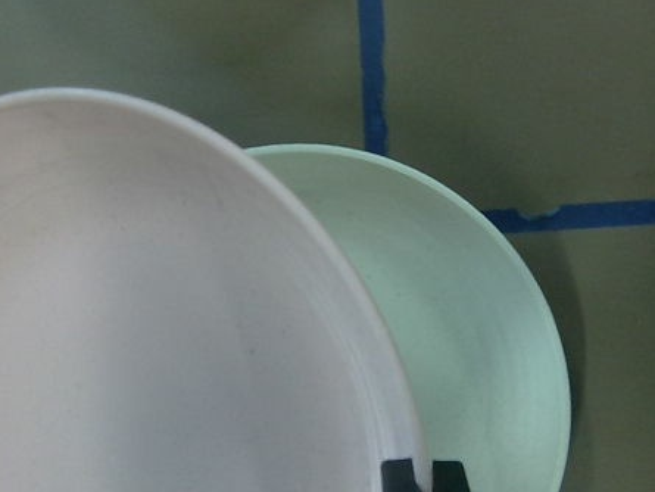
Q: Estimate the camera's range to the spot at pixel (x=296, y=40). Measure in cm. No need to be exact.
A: About 27 cm from the camera.
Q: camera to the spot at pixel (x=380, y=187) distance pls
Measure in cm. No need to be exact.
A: 25 cm from the camera.
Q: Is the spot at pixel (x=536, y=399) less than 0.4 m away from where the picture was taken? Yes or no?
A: yes
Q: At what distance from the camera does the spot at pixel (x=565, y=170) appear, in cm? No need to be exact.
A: It's roughly 26 cm from the lens.
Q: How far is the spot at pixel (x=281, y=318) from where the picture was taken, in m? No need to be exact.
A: The depth is 0.18 m.
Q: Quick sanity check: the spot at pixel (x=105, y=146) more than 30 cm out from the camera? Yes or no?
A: no
